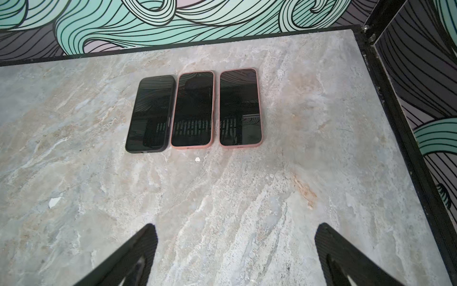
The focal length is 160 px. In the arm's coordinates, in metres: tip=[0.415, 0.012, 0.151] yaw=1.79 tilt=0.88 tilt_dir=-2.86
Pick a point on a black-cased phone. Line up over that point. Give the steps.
Black-cased phone: at (150, 114)
Going straight down, the gripper lands at: (241, 223)
Gap right in the image ≈ -0.166 m
Gap up in the image ≈ 0.171 m
Image right, in the arm's axes = (cos(yaw), sin(yaw)) = (cos(1.79), sin(1.79)) = (-0.217, 0.976)
Image up, in the arm's axes = (-sin(yaw), cos(yaw)) = (-0.976, -0.217)
Move = gap right × image right + gap up × image up = -0.166 × (-0.217, 0.976) + 0.171 × (-0.976, -0.217) = (-0.131, -0.199) m
Target = tip + move = (0.415, 0.012) + (-0.131, -0.199) = (0.284, -0.187) m
Length of the move = √((-0.131)² + (-0.199)²) = 0.238 m
Lined up before moving (within 0.02 m)? 0.238 ≥ 0.02, so no
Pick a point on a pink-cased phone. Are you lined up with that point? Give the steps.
Pink-cased phone: at (193, 109)
Going straight down, the gripper lands at: (241, 223)
Gap right in the image ≈ -0.083 m
Gap up in the image ≈ 0.174 m
Image right, in the arm's axes = (cos(yaw), sin(yaw)) = (cos(1.79), sin(1.79)) = (-0.217, 0.976)
Image up, in the arm's axes = (-sin(yaw), cos(yaw)) = (-0.976, -0.217)
Move = gap right × image right + gap up × image up = -0.083 × (-0.217, 0.976) + 0.174 × (-0.976, -0.217) = (-0.152, -0.119) m
Target = tip + move = (0.415, 0.012) + (-0.152, -0.119) = (0.263, -0.107) m
Length of the move = √((-0.152)² + (-0.119)²) = 0.193 m
Lined up (within 0.02 m)? 0.193 ≥ 0.02, so no
